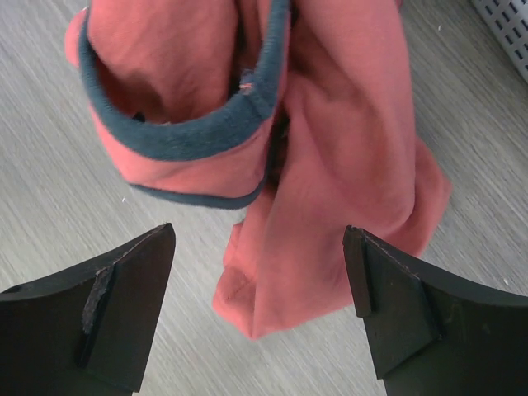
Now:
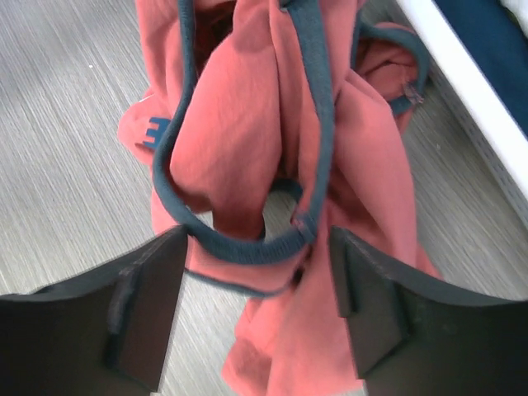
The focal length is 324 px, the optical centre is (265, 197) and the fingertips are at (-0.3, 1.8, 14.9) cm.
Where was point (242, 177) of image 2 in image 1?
[189, 52]
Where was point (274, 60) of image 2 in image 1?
out of view
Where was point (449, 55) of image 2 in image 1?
out of view
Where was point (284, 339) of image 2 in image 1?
[268, 253]
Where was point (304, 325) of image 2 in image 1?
[287, 232]
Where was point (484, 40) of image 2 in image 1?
out of view
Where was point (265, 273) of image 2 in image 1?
[225, 171]
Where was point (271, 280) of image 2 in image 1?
[237, 180]
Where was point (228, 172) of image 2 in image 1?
[168, 42]
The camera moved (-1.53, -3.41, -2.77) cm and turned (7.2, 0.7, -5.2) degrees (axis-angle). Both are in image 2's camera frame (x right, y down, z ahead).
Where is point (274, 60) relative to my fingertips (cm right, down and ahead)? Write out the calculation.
In image 1: out of view, so can't triangulate
Estimated depth ~ 13.3 cm
Right of the camera = (x - centre x) * depth / focal length = (274 - 265) * 13.3 / 324 = 0.4 cm
Down from the camera = (y - centre y) * depth / focal length = (60 - 197) * 13.3 / 324 = -5.6 cm
From the fingertips = (right, down, depth) - fingertips = (0.4, -5.6, 13.3) - (-0.3, 1.8, 14.9) = (0.7, -7.4, -1.6) cm
Would closing now pinch that exact spot? no
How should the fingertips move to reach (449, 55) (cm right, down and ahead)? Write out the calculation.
In image 1: out of view, so can't triangulate
Estimated depth ~ 15.9 cm
Right of the camera = (x - centre x) * depth / focal length = (449 - 265) * 15.9 / 324 = 9.0 cm
Down from the camera = (y - centre y) * depth / focal length = (55 - 197) * 15.9 / 324 = -7.0 cm
From the fingertips = (right, down, depth) - fingertips = (9.0, -7.0, 15.9) - (-0.3, 1.8, 14.9) = (9.3, -8.8, 1.0) cm
Would closing now pinch that exact spot? no
